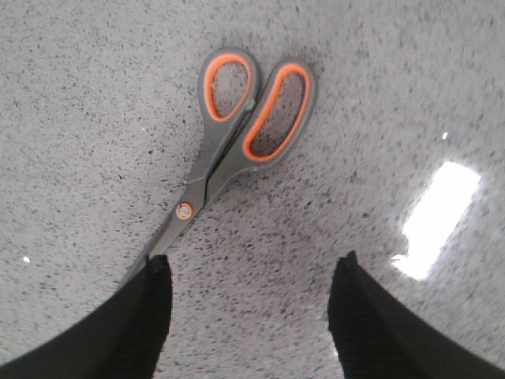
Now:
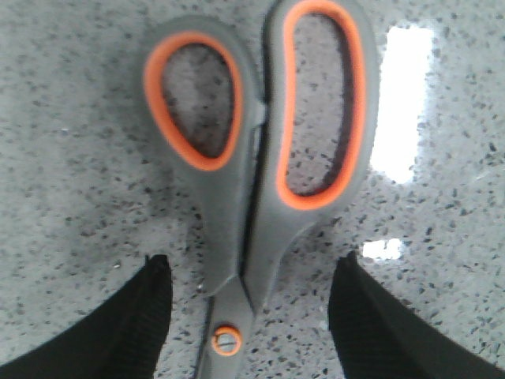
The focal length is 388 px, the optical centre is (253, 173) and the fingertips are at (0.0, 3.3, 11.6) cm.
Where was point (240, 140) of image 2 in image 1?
[236, 112]
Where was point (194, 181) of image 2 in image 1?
[207, 123]
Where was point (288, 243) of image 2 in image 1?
[236, 173]
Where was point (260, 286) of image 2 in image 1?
[213, 189]
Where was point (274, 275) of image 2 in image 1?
[222, 186]
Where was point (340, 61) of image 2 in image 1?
[300, 100]
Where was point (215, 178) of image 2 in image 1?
[217, 126]
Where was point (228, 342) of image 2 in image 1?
[185, 211]
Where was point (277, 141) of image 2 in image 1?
[253, 121]
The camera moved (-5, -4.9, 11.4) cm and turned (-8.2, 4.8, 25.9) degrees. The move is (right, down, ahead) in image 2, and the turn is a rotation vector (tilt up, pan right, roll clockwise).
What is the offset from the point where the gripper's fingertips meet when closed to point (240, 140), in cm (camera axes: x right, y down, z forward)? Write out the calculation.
In image 1: (236, 112)
Lens distortion: small
Corrected for the turn = (236, 112) rotated by (8.2, -4.8, -25.9) degrees = (164, 76)
Shift in x = 164 - 240 = -76 px
Pixels from centre = 164 - 253 = -89 px
Depth = (focal length * move right - pixels from centre * move ahead) / shift = (388 * (-5) - (-89) * 11.4) / (-76) = (-1940 - (-1014.6)) / (-76) = -925.4 / (-76) = 12.2 cm
Right of the camera = (x - centre x) * depth / focal length = (240 - 253) * 12.2 / 388 = -0.4 cm
Down from the camera = (y - centre y) * depth / focal length = (140 - 173) * 12.2 / 388 = -1.0 cm
Offset = (right, down, depth) - fingertips = (-0.4, -1.0, 12.2) - (0.0, 3.3, 11.6) = (-0.4, -4.3, 0.6) cm
Between the fingers? no
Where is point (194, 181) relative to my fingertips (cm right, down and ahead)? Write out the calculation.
In image 1: (207, 123)
Lens distortion: small
Corrected for the turn = (207, 123) rotated by (8.2, -4.8, -25.9) degrees = (142, 100)
Shift in y = 100 - 181 = -81 px
Pixels from centre = 100 - 173 = -73 px
Depth = (focal length * move down - pixels from centre * move ahead) / shift = (388 * (-4.9) - (-73) * 11.4) / (-81) = (-1901.2 - (-832.2)) / (-81) = -1069 / (-81) = 13.2 cm
Right of the camera = (x - centre x) * depth / focal length = (194 - 253) * 13.2 / 388 = -2.0 cm
Down from the camera = (y - centre y) * depth / focal length = (181 - 173) * 13.2 / 388 = 0.3 cm
Offset = (right, down, depth) - fingertips = (-2.0, 0.3, 13.2) - (0.0, 3.3, 11.6) = (-2.0, -3.0, 1.6) cm
Between the fingers? no
